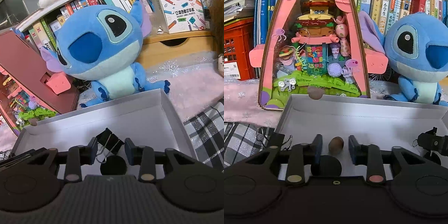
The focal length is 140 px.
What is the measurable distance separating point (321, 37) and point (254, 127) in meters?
0.154

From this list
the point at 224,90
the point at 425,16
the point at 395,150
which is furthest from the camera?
the point at 224,90

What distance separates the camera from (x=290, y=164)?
0.071 m

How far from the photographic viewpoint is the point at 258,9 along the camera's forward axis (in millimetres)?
186

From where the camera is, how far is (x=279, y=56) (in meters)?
0.172

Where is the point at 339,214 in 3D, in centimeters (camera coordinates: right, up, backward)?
(0.1, -3.7, -4.1)

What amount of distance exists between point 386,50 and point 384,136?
136 mm

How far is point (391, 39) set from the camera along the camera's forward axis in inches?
7.36

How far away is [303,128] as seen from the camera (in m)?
0.184

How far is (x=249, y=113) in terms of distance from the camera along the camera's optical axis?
0.195 metres

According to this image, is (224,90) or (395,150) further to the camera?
(224,90)

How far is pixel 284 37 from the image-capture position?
0.491 feet

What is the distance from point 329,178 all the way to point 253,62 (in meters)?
0.224

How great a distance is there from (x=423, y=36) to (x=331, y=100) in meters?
0.169

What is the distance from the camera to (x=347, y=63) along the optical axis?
171 millimetres

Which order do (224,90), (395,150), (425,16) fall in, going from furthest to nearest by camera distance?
(224,90) > (425,16) > (395,150)

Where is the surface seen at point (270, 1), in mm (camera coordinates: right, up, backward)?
(-126, 207, -179)

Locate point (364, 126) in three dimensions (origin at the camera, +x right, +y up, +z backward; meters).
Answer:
(0.040, -0.021, -0.196)

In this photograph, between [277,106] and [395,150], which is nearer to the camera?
[395,150]

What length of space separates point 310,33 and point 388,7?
0.683ft

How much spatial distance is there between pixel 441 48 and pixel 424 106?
0.105m

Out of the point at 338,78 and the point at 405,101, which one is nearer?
the point at 338,78

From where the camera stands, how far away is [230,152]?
0.435 ft
